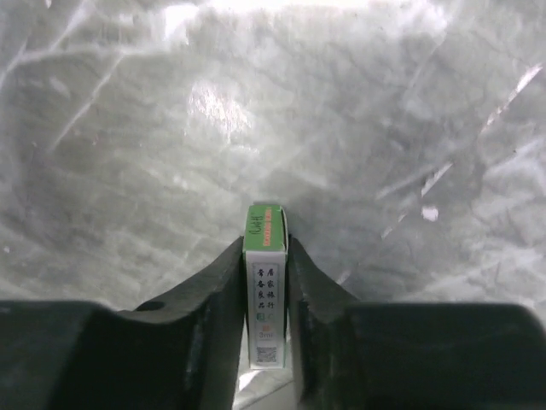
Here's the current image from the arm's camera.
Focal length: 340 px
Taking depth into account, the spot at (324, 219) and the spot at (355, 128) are 4.1 cm apart.
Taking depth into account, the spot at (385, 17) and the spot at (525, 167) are 7.6 cm apart.
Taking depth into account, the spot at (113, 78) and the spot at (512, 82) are 14.4 cm apart.
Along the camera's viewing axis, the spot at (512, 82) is 11.3 cm out.
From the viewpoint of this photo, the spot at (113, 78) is 12.8 cm away.
